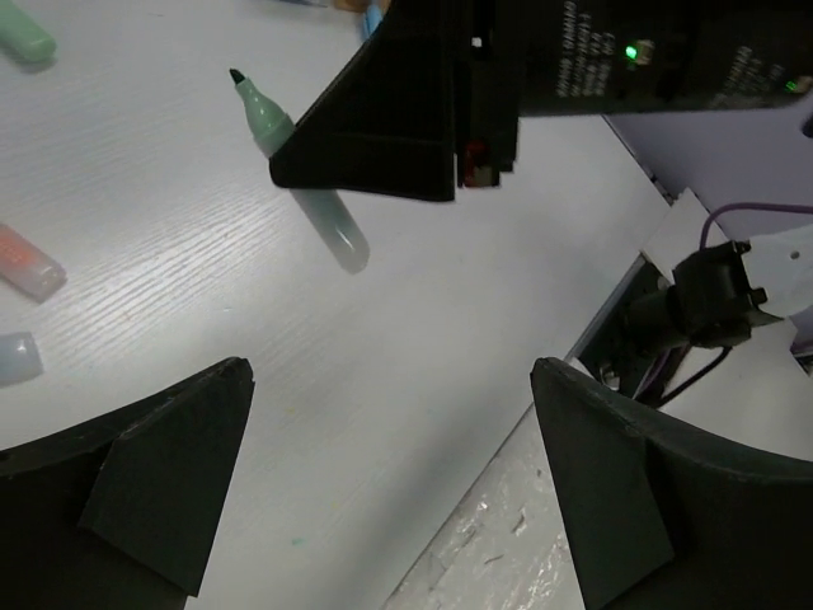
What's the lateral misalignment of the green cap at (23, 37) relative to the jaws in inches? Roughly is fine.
10 inches to the left

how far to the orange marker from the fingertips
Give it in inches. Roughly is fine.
Approximately 10 inches

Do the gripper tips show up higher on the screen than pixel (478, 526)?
Yes

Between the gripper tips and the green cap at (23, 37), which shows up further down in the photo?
The gripper tips

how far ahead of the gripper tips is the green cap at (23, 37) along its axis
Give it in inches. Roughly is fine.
Approximately 10 inches

